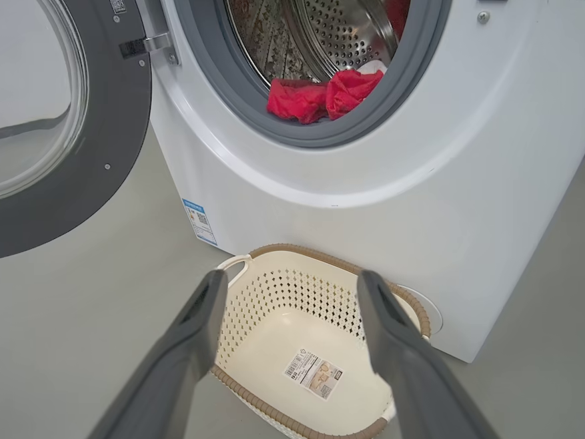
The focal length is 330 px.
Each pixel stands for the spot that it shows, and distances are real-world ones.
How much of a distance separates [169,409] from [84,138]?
1.610 ft

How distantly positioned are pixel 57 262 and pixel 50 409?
0.432 meters

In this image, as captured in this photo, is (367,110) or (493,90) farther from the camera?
(367,110)

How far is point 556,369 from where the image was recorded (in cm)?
48.7

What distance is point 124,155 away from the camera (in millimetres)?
495

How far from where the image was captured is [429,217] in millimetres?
383

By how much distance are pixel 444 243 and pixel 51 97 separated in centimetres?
51.6

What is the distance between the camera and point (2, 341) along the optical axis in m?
0.622

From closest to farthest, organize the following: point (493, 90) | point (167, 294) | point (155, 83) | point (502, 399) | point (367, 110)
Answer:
point (493, 90) < point (367, 110) < point (502, 399) < point (155, 83) < point (167, 294)

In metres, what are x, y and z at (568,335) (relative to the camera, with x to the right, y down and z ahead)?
(0.462, 0.193, 0.531)

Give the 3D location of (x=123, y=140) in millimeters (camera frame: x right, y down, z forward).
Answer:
(-251, -116, 486)

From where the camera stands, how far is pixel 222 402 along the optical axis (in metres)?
0.487

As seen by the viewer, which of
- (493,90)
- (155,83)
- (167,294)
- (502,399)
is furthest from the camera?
(167,294)

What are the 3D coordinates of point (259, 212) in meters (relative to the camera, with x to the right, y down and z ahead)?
(-0.060, -0.011, 0.572)

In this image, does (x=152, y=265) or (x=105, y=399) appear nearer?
(x=105, y=399)

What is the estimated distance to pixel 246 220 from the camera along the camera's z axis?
0.607 metres

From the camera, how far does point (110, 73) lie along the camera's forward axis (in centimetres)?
44.5

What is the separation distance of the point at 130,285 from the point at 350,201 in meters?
0.552

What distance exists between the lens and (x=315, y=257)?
0.530 metres

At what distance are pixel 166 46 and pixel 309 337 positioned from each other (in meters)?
0.515

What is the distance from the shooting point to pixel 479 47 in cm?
29.1

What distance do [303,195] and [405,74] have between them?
0.217 meters

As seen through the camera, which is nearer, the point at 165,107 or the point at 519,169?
the point at 519,169
